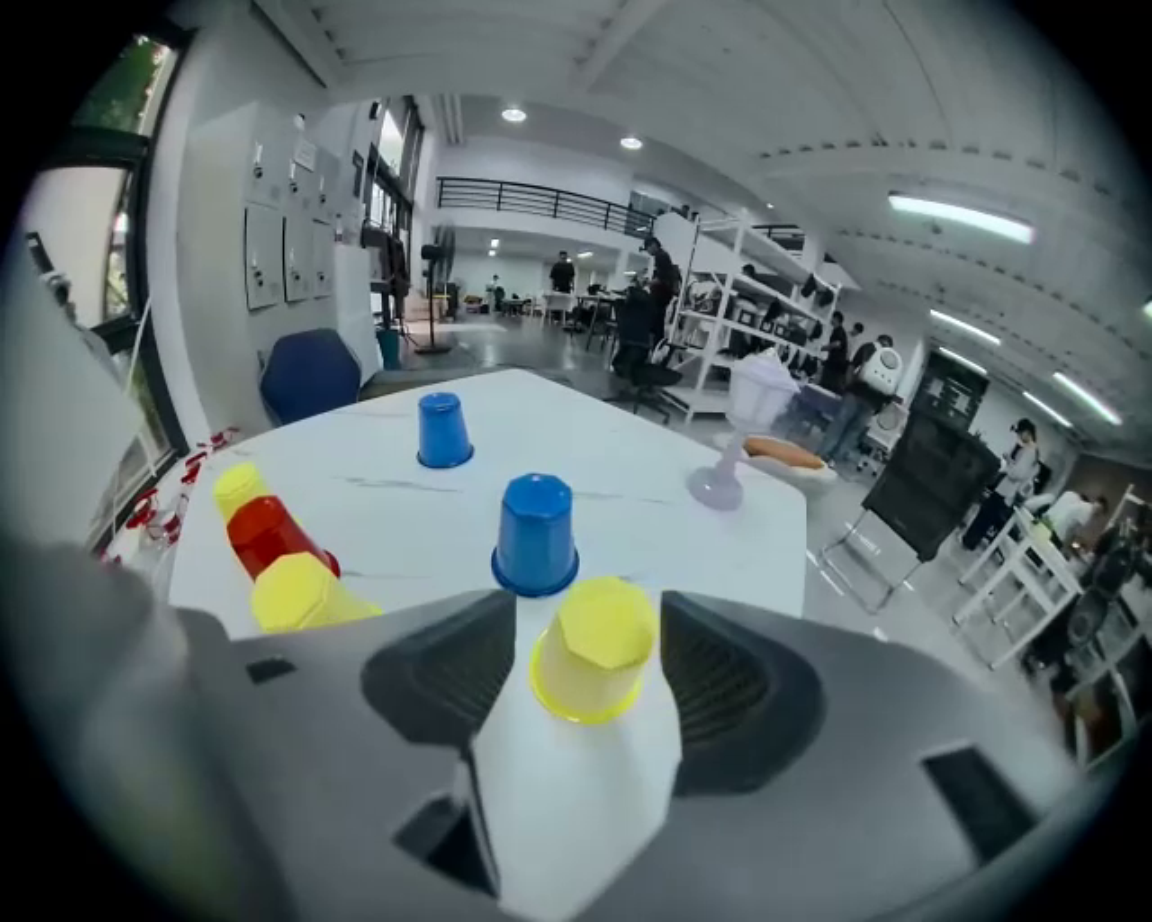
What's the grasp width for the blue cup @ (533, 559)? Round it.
approximately 5 cm
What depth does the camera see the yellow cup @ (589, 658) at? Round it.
approximately 10 cm
